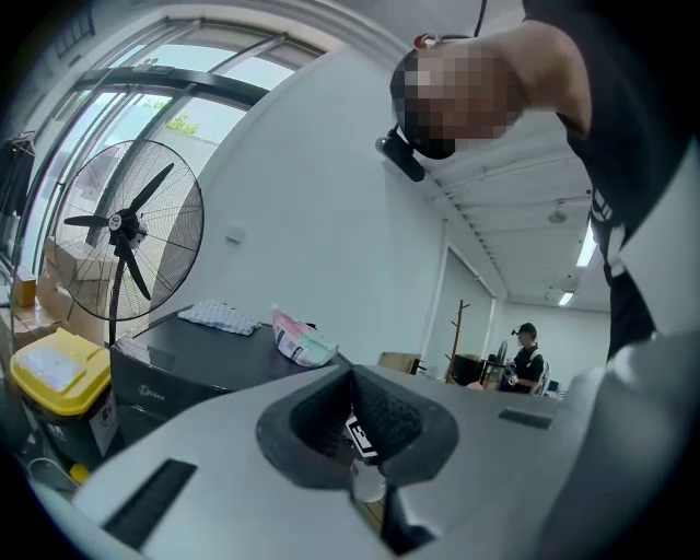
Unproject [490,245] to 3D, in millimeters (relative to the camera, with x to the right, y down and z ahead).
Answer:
(2907, -737, 2782)

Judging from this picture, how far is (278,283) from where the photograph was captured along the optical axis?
1126 millimetres

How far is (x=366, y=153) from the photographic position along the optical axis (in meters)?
1.431

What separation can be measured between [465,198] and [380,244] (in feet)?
5.732

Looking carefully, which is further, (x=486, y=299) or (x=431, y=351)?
(x=486, y=299)

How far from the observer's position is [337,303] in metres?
1.363

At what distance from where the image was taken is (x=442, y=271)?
2.079 m

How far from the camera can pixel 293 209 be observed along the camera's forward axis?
1143mm

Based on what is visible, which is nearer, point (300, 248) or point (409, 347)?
point (300, 248)

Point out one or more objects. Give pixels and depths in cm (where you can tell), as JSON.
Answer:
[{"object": "standing fan", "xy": [127, 230]}, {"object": "cloth", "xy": [224, 318], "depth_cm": 47.5}, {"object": "machine", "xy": [185, 368]}]

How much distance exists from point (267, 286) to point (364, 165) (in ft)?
4.657

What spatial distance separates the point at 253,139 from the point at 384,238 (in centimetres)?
143.8

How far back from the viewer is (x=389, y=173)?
1581 millimetres

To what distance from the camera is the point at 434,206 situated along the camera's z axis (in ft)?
6.527

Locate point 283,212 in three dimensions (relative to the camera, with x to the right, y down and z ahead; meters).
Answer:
(-0.489, -0.502, 1.110)

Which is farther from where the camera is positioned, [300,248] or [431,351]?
[431,351]

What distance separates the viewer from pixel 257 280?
1053 mm

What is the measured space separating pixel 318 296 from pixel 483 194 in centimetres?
255.5
